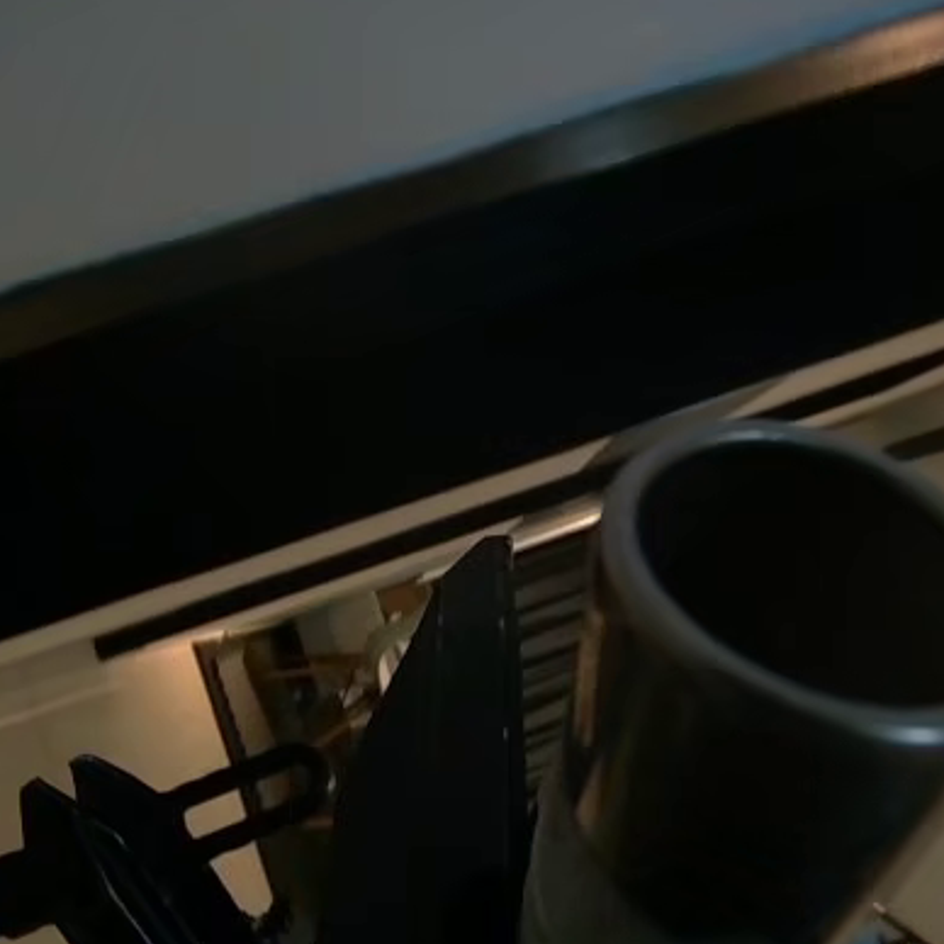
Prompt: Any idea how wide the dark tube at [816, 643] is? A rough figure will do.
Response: 25 millimetres

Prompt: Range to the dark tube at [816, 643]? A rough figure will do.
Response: 73 millimetres

